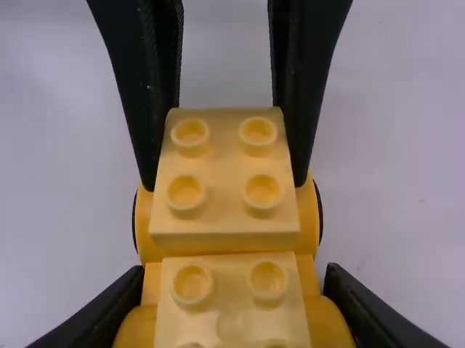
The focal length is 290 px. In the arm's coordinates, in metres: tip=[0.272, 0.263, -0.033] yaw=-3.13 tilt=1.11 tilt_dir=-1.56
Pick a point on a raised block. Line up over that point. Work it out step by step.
Raised block: pixel (224, 167)
Where the gripper would land: (235, 281)
Offset right in the image ≈ -0.003 m
Offset up in the image ≈ 0.015 m
Image right, in the arm's axes = (cos(yaw), sin(yaw)) = (cos(-3.13), sin(-3.13)) = (-1.000, -0.012)
Image up, in the arm's axes = (-sin(yaw), cos(yaw)) = (0.012, -1.000)
Move = offset right × image right + offset up × image up = -0.003 × (-1.000, -0.012) + 0.015 × (0.012, -1.000) = (0.003, -0.015) m
New position = tip + move = (0.272, 0.263) + (0.003, -0.015) = (0.275, 0.248) m
Length of the move = √(0.003² + (-0.015)²) = 0.015 m
Lined up before the move (within 0.02 m)? 0.015 < 0.02, so yes
